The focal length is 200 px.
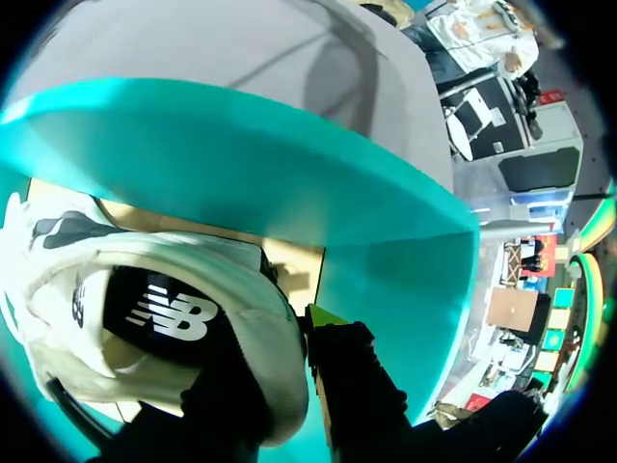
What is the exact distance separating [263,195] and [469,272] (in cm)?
9.0

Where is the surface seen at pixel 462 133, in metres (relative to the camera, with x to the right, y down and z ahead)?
(1.354, -0.821, 1.175)

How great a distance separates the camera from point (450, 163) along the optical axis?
32.1cm

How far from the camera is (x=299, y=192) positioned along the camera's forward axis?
6.0cm

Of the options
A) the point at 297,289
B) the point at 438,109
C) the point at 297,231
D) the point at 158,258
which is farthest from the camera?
the point at 438,109

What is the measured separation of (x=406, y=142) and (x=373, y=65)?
0.153m

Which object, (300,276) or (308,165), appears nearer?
(308,165)

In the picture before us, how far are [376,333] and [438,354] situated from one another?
0.045 meters

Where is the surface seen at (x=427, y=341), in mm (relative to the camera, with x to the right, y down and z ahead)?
(61, 54, 75)

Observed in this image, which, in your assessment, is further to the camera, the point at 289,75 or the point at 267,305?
the point at 289,75

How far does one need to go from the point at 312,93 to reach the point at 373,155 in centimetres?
21.0

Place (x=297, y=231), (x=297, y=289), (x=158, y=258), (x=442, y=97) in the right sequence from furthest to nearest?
(x=442, y=97) → (x=297, y=289) → (x=297, y=231) → (x=158, y=258)

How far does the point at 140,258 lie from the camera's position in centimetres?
7.1

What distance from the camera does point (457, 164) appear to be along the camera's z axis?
1.841 metres

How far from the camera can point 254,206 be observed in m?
0.081

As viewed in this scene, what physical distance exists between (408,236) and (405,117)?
0.899ft

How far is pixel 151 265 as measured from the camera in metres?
0.071

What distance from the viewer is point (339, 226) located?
0.094m

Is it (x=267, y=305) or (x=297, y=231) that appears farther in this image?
(x=297, y=231)

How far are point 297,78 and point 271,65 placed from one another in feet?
0.117

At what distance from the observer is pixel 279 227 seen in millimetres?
115

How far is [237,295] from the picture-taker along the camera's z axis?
7.5 centimetres

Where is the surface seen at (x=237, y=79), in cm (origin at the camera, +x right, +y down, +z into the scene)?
(-6.7, -15.8, 16.2)
